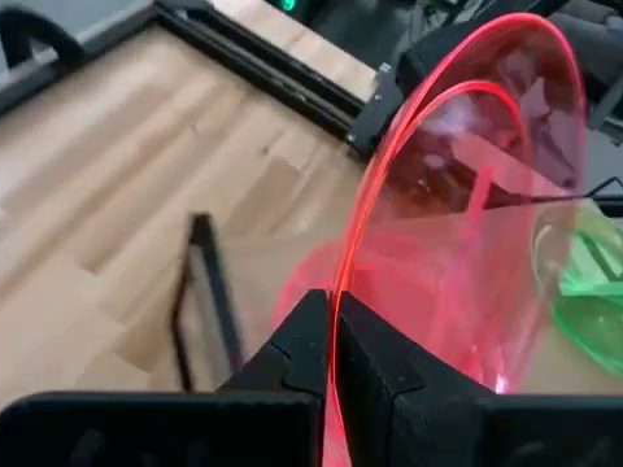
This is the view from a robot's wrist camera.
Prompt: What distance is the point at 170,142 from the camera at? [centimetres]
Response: ~47.5 centimetres.

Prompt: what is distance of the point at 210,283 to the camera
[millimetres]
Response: ~215 millimetres.

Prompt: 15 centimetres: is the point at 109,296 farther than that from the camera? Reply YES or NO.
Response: YES.

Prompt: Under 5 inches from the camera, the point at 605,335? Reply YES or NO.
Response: NO.

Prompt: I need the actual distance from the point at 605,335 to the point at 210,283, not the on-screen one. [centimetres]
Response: ~30.6 centimetres.

